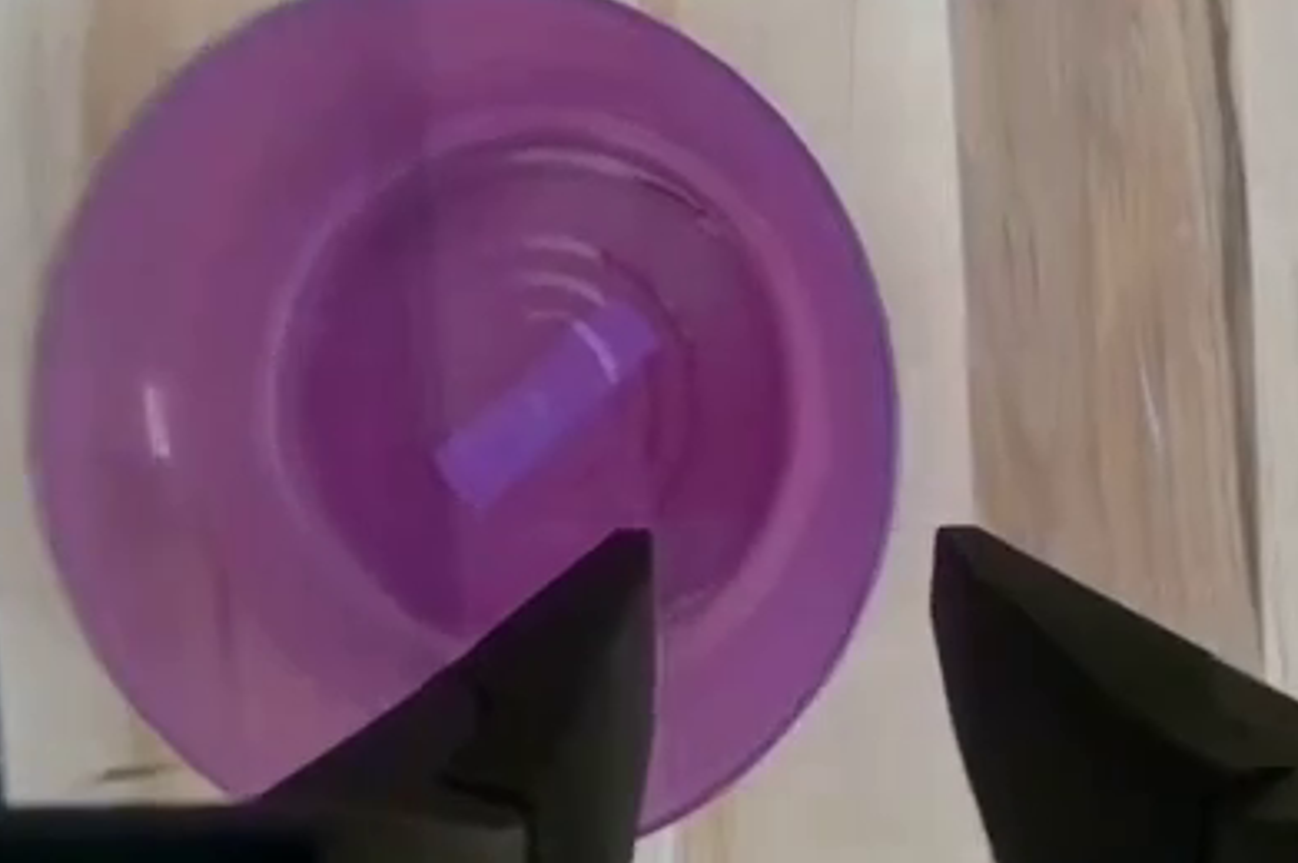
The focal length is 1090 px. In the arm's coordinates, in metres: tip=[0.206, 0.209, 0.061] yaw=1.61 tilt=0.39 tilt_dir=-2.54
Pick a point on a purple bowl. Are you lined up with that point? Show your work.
Purple bowl: at (463, 326)
Going straight down, the gripper lands at: (863, 491)
Error right in the picture: about -0.070 m
Error up in the picture: about 0.029 m
Picture right, in the arm's axes = (cos(yaw), sin(yaw)) = (cos(1.61), sin(1.61)) = (-0.039, 0.999)
Picture up, in the arm's axes = (-sin(yaw), cos(yaw)) = (-0.999, -0.039)
Move = error right * picture right + error up * picture up = -0.070 * (-0.039, 0.999) + 0.029 * (-0.999, -0.039) = (-0.026, -0.071) m
Target = tip + move = (0.206, 0.209) + (-0.026, -0.071) = (0.180, 0.138) m
Length of the move = sqrt((-0.026)^2 + (-0.071)^2) = 0.076 m
Lined up (within 0.02 m)? 0.076 >= 0.02, so no
